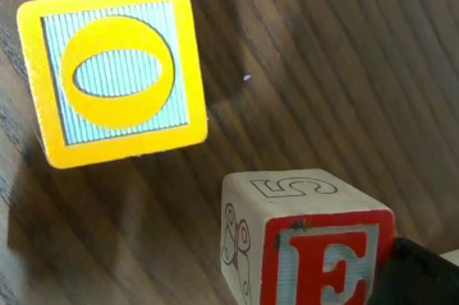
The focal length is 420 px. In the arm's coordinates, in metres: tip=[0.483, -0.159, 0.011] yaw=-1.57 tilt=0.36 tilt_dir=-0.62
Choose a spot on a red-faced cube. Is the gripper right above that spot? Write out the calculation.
Red-faced cube: at (306, 241)
Going straight down, the gripper lands at: (166, 231)
Error right in the picture ≈ 0.024 m
Error up in the picture ≈ 0.010 m (as if seen from straight overhead; perspective puts the point's pixel below the landing spot)
Picture right, in the arm's axes = (cos(yaw), sin(yaw)) = (cos(-1.57), sin(-1.57)) = (0.001, -1.000)
Picture up, in the arm's axes = (-sin(yaw), cos(yaw)) = (1.000, 0.001)
Move = error right × picture right + error up × picture up = 0.024 × (0.001, -1.000) + 0.010 × (1.000, 0.001) = (0.010, -0.024) m
New position = tip + move = (0.483, -0.159) + (0.010, -0.024) = (0.493, -0.183) m
Length of the move = √(0.010² + (-0.024)²) = 0.026 m
Lined up (within 0.02 m)? 0.026 ≥ 0.02, so no
